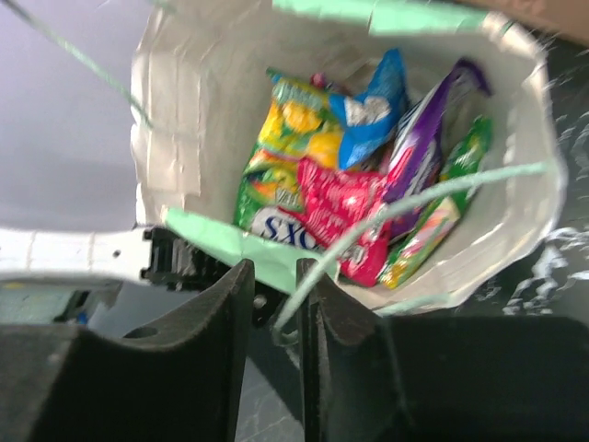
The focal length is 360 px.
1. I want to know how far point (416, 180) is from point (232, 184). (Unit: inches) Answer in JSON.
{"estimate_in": 6.6}
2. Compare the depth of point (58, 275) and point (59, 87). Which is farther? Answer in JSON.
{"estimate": "point (59, 87)"}
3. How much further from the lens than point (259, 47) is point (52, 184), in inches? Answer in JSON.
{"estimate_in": 12.8}
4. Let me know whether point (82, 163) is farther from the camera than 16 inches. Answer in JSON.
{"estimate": true}
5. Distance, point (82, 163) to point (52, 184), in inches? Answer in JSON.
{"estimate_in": 2.4}
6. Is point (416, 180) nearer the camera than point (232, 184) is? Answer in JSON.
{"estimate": true}
